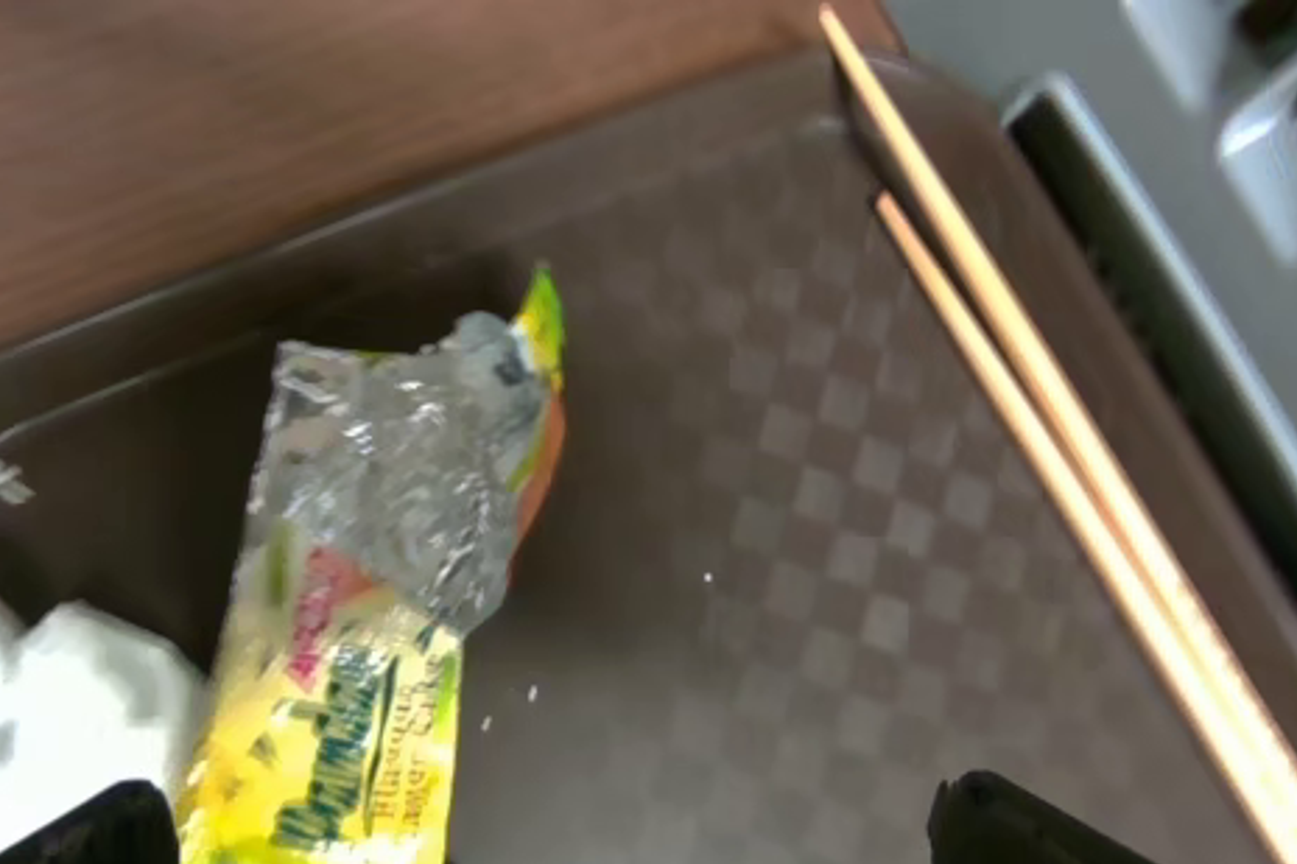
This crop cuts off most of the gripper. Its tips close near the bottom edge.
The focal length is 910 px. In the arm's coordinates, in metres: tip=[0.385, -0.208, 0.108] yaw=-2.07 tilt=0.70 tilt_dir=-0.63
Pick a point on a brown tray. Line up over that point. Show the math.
Brown tray: at (803, 630)
Spot straight below the gripper: (493, 771)
Offset right in the picture ~ 0.072 m
Offset up in the picture ~ 0.033 m
Picture right, in the arm's axes = (cos(yaw), sin(yaw)) = (cos(-2.07), sin(-2.07)) = (-0.479, -0.878)
Picture up, in the arm's axes = (-sin(yaw), cos(yaw)) = (0.878, -0.479)
Move = offset right * picture right + offset up * picture up = 0.072 * (-0.479, -0.878) + 0.033 * (0.878, -0.479) = (-0.006, -0.079) m
New position = tip + move = (0.385, -0.208) + (-0.006, -0.079) = (0.379, -0.287) m
Distance to move = sqrt((-0.006)**2 + (-0.079)**2) = 0.079 m
Already lined up (within 0.02 m)? 0.079 >= 0.02, so no
